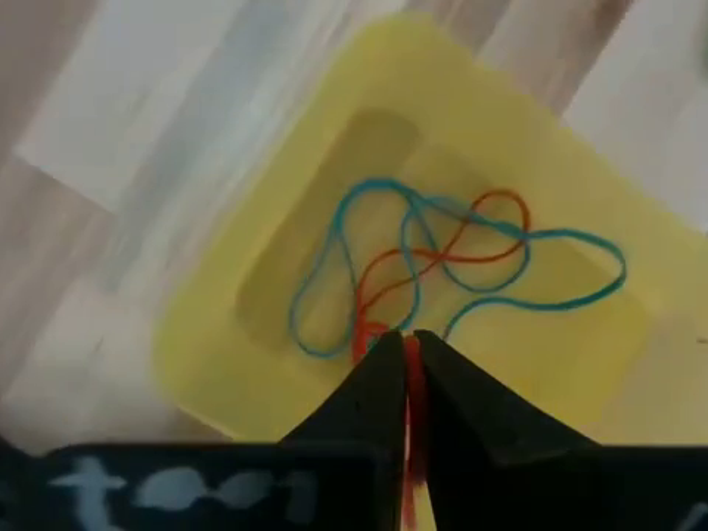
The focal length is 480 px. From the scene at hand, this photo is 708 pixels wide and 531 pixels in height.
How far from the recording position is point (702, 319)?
0.216m

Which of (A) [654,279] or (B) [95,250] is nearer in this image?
(B) [95,250]

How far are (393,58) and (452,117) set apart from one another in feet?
0.110

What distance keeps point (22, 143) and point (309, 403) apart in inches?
5.97

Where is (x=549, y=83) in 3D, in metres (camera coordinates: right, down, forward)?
(0.083, -0.077, 0.199)

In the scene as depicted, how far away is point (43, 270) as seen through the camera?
0.626 ft

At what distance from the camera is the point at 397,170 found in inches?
7.78

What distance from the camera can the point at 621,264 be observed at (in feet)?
0.688

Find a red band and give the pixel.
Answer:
[381, 288]

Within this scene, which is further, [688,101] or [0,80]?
[688,101]

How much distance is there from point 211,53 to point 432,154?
0.314ft

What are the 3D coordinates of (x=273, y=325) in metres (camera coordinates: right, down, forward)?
(-0.033, 0.025, 0.200)

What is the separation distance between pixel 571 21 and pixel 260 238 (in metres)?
0.158

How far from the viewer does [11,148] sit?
18.5 cm

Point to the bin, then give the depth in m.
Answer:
(263, 221), 0.195 m

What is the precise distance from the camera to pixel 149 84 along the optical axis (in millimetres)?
187

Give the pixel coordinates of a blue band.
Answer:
(543, 273)

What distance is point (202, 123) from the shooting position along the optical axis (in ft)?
0.622

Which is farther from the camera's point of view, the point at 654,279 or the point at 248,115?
the point at 654,279

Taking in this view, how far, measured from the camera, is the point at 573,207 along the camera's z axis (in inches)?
8.08
